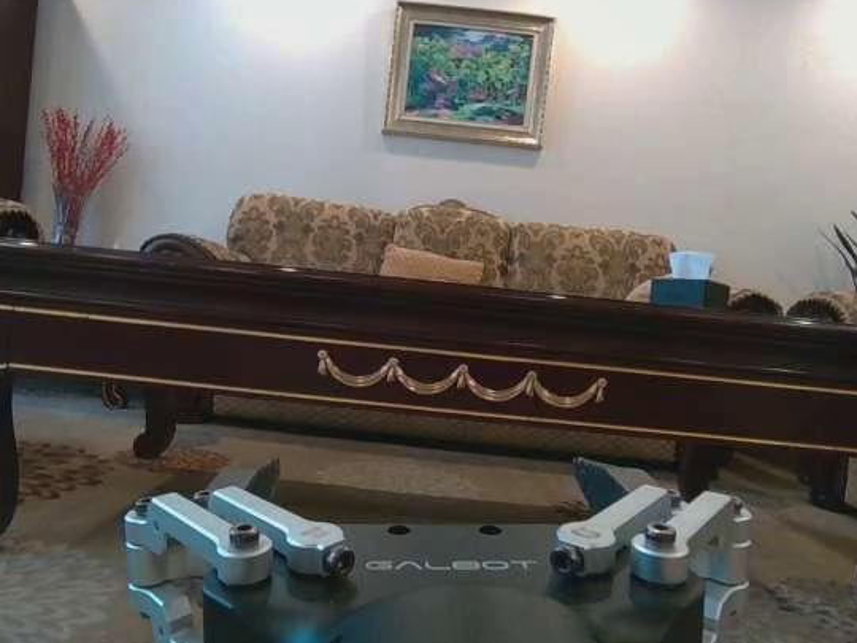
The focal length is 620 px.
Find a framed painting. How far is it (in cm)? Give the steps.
Location: (472, 69)
Endpoints: (391, 66), (546, 83)
Size in the image = √((546 - 391)² + (83 - 66)²) = 156 px
Physical size ≈ 77.4 cm
Distance = focal length × physical size / size in the image = 620 × 77.4 / 156 = 307.6 cm
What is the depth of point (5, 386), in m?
1.015
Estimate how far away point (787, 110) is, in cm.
305.7
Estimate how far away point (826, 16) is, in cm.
305.4
